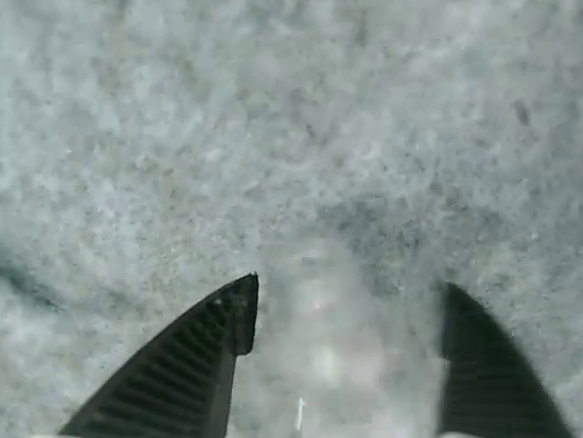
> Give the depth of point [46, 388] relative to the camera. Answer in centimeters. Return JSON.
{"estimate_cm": 15.2}
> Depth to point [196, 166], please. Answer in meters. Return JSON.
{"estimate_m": 0.131}
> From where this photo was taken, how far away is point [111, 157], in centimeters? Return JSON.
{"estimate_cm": 13.0}
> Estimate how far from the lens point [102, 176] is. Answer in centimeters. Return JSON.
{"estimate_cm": 13.2}
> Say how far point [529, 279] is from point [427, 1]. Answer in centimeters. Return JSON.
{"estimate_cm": 8.2}
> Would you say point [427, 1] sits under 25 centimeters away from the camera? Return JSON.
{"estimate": true}
